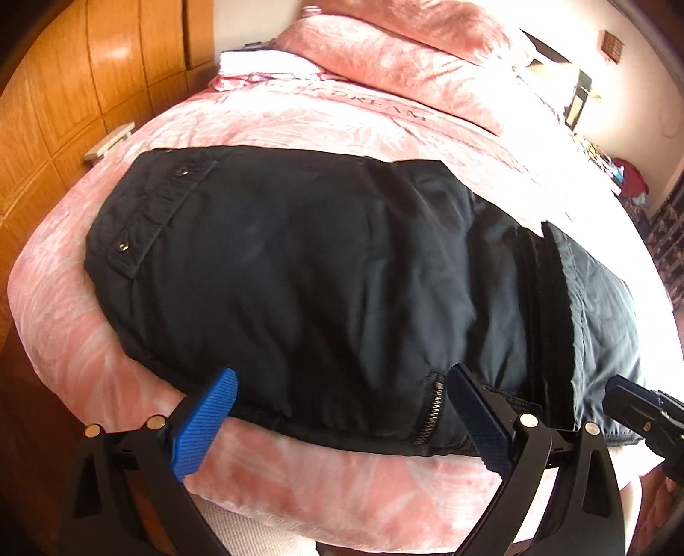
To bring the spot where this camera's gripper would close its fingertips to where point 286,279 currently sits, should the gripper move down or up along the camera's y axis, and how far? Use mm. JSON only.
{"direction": "up", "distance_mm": 41}

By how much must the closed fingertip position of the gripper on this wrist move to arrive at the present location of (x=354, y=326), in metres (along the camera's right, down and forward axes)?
(0.007, -0.016, 0.009)

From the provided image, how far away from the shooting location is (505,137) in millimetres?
486

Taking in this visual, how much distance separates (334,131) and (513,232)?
0.278 m

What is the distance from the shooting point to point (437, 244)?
0.167 metres

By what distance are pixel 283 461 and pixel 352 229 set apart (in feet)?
0.485

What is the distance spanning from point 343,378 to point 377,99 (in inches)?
22.22

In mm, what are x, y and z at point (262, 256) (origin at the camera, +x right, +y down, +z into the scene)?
(-48, -21, 153)

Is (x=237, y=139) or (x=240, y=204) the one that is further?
(x=237, y=139)

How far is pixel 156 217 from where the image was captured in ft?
0.513

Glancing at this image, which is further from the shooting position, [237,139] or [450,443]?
[237,139]

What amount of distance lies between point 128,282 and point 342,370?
15.6 centimetres

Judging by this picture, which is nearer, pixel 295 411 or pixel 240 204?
pixel 295 411

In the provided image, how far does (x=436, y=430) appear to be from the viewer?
4.82 inches

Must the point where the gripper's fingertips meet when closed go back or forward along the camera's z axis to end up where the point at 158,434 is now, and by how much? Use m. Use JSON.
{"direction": "back", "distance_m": 0.073}

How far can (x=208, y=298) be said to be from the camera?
0.140 metres

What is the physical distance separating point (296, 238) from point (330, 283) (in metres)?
0.038

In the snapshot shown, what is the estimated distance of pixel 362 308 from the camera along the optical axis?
5.64 inches

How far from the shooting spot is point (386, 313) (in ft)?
0.466

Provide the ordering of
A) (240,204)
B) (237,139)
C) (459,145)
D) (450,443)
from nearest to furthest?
(450,443), (240,204), (237,139), (459,145)

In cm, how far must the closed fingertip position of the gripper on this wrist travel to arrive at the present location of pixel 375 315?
3.0

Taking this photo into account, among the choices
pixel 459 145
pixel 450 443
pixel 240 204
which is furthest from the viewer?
pixel 459 145

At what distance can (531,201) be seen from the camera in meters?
0.322

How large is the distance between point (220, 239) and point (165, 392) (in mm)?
108

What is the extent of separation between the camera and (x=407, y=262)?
15.5 centimetres

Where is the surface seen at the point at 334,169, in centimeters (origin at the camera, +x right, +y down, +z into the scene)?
(-0.5, -9.9, 19.8)

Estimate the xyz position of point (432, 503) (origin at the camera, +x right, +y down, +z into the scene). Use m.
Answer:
(0.057, 0.134, 0.118)
